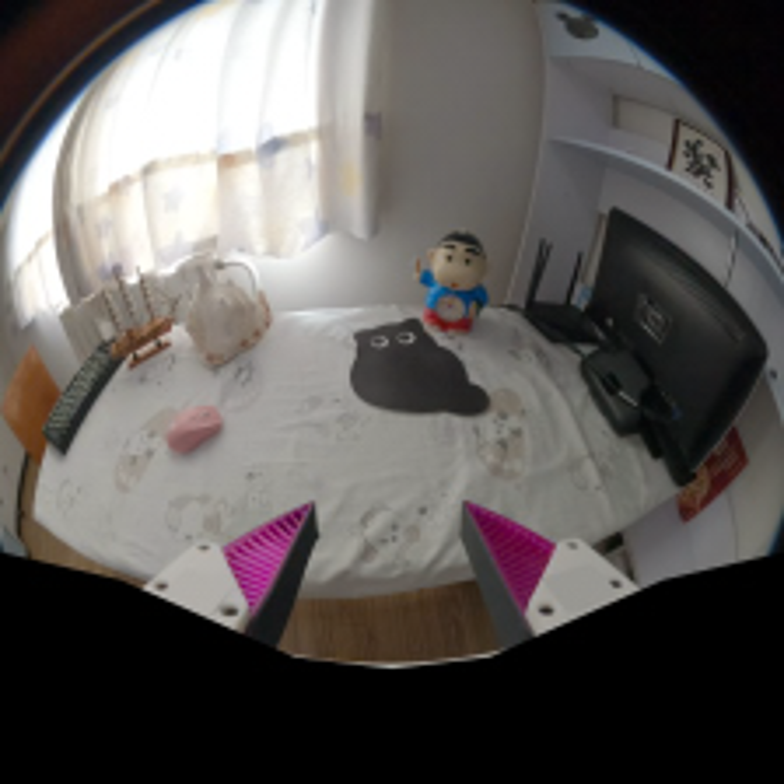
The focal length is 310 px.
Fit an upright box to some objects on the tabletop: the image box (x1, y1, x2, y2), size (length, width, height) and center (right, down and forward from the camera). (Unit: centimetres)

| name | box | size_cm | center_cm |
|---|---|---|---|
| pink computer mouse | [168, 406, 224, 455] | [8.7, 7.6, 2.5] | [-30.3, 5.2, 39.9] |

